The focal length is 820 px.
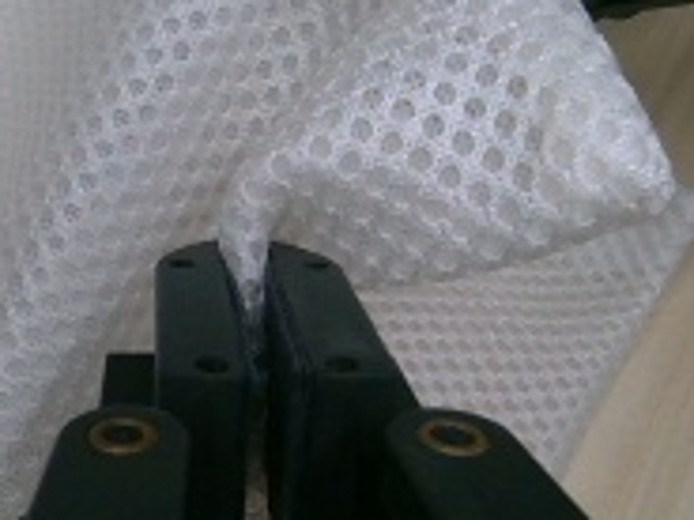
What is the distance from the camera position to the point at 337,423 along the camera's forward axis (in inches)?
3.14

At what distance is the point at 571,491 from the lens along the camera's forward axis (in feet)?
0.538

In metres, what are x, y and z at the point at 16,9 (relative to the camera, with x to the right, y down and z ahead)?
(-0.070, -0.053, 0.167)

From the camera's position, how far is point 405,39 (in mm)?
107

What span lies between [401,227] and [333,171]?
1.2 cm

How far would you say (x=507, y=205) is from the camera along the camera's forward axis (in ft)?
0.356

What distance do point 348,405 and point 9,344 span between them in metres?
0.052

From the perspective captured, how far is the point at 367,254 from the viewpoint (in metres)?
0.111

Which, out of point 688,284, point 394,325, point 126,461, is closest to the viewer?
point 126,461

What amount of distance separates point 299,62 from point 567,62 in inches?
1.35

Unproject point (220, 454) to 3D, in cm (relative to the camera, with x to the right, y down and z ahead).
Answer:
(-1.2, 1.9, 7.9)

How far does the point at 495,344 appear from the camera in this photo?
0.491 feet

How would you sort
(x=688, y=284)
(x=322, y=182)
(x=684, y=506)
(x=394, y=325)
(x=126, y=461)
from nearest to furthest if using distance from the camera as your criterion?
(x=126, y=461) < (x=322, y=182) < (x=394, y=325) < (x=684, y=506) < (x=688, y=284)

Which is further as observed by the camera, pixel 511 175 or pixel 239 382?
pixel 511 175

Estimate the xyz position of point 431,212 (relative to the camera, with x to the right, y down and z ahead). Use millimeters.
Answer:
(10, -6, 107)

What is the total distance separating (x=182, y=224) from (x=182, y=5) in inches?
1.16

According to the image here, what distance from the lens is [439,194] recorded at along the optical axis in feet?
0.347

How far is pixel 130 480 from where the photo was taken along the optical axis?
65mm

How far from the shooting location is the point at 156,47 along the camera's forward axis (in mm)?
109

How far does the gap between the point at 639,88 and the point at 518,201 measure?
117mm

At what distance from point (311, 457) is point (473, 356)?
7.0 centimetres

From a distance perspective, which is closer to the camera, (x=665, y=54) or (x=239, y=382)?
(x=239, y=382)

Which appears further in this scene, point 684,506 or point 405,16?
point 684,506
